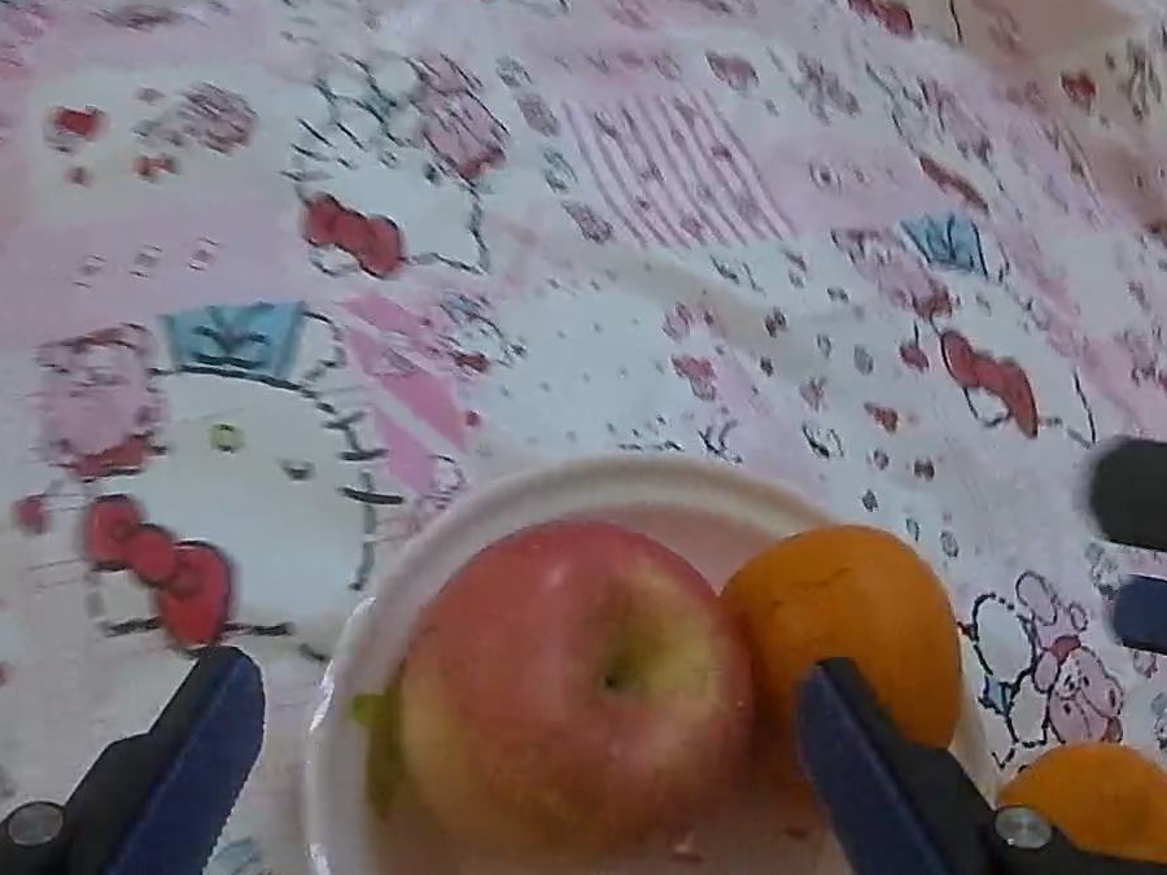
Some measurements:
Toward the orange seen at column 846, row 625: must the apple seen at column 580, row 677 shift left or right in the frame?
right
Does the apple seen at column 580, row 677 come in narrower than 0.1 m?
yes
